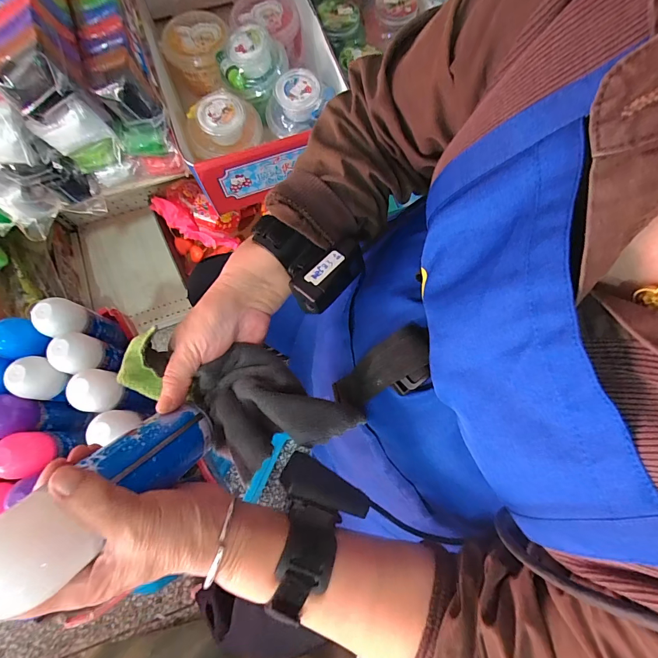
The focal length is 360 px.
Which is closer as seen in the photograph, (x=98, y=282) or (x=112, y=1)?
(x=112, y=1)

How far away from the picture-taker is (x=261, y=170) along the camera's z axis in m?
0.470

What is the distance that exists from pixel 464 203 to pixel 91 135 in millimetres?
444

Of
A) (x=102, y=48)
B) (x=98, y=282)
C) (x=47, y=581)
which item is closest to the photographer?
(x=47, y=581)

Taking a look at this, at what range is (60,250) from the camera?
96.1 cm

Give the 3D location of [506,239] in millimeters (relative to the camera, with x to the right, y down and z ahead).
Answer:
(85, -43, 173)

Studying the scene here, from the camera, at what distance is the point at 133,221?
3.383ft

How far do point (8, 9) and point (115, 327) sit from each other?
37.2cm

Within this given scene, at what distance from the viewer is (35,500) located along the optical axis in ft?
0.651

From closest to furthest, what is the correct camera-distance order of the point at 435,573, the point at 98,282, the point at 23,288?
the point at 435,573 < the point at 23,288 < the point at 98,282

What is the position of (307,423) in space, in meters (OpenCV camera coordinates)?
(-0.018, 0.077, 0.295)

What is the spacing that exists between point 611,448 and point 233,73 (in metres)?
0.559

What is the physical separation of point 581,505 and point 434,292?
0.123 metres

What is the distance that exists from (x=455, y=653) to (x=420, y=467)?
0.113 metres

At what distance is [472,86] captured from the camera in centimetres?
22.1

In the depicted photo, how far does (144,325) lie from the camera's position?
37.79 inches

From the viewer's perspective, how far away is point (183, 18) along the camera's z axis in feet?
1.803

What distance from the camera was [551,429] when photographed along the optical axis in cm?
16.0

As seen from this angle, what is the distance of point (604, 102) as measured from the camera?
12.1 centimetres

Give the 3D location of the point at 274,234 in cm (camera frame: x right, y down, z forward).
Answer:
(-4.5, -7.8, 29.6)

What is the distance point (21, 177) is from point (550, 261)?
0.572 meters

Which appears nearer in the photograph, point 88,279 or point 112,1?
point 112,1

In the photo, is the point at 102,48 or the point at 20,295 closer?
the point at 102,48
